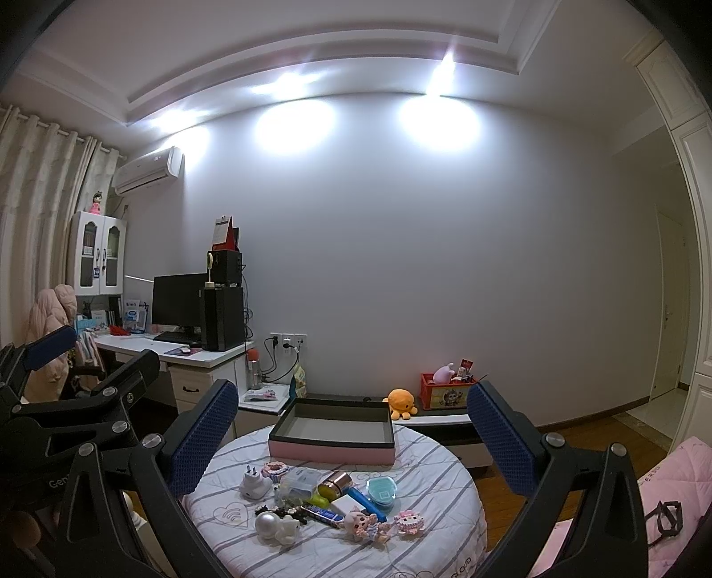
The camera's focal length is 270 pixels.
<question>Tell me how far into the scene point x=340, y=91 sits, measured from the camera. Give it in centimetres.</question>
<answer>159</answer>
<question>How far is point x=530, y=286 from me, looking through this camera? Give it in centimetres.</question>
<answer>155</answer>
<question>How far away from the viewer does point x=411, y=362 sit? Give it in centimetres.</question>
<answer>164</answer>
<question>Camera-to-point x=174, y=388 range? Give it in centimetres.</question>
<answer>123</answer>
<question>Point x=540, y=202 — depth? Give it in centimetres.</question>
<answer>151</answer>
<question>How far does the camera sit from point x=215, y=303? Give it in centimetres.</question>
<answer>140</answer>
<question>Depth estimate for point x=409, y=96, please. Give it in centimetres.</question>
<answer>157</answer>
